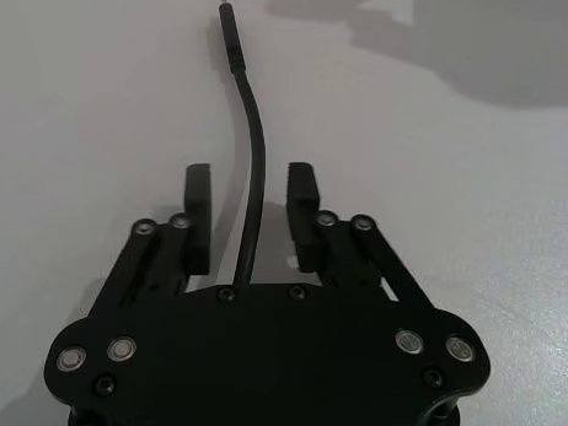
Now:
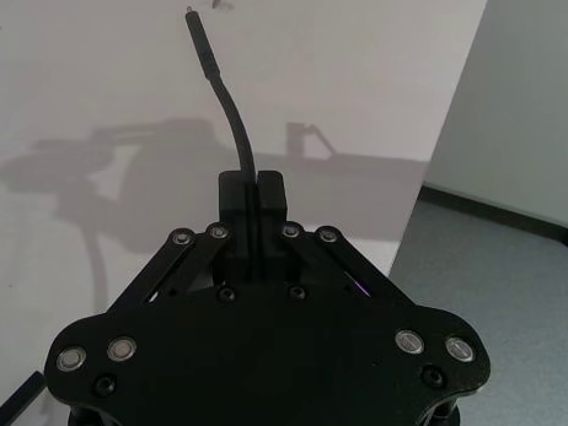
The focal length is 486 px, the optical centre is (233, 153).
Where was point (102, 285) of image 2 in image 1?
hidden
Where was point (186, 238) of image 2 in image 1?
on the gripper
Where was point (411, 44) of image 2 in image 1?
out of view
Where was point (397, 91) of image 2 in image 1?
out of view
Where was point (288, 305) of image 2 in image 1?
on the gripper
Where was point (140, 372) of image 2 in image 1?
on the gripper
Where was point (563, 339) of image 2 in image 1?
out of view
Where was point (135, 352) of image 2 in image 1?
on the gripper
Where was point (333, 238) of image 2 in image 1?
on the gripper
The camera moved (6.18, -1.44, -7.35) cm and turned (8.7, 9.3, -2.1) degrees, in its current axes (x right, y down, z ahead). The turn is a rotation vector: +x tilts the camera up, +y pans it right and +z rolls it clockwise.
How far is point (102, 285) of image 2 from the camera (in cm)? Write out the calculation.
In image 1: hidden, so can't triangulate
Depth by eye ≈ 25.3 cm
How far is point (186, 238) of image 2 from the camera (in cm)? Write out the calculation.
In image 1: it moves with the camera, so can't triangulate
Depth by eye ≈ 15.1 cm
